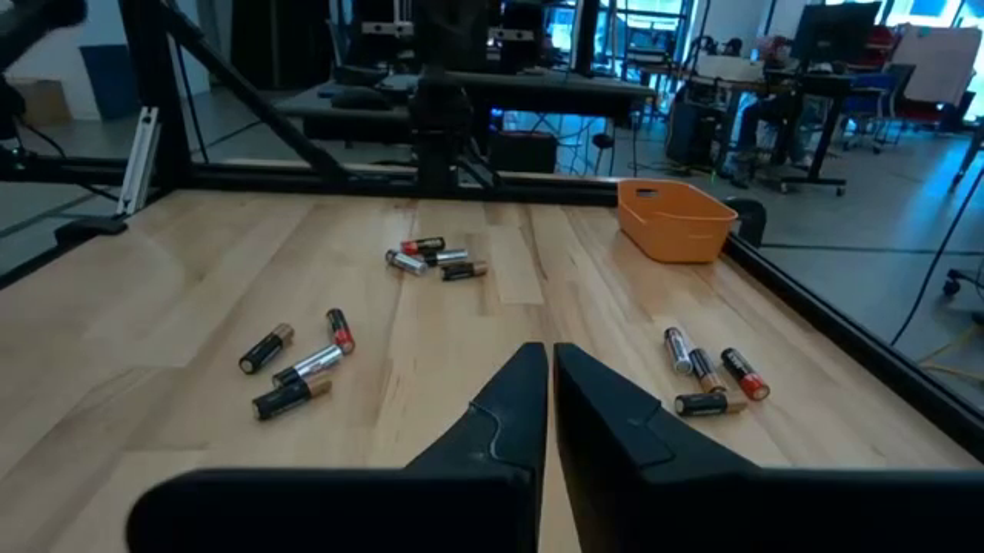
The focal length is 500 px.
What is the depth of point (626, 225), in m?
0.638
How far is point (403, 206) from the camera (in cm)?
68.6
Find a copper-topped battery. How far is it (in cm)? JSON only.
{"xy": [712, 384], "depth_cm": 35.5}
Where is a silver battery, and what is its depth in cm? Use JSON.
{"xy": [674, 338], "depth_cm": 40.5}
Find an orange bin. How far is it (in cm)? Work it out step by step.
Location: (674, 220)
Edge pixels: (620, 221), (732, 221)
Size in pixels = 732 - 620 = 112 px
Real size ~ 13.3 cm
Distance from the camera = focal length * real size / size in pixels = 500 * 13.3 / 112 = 59.4 cm
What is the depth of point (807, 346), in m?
0.431
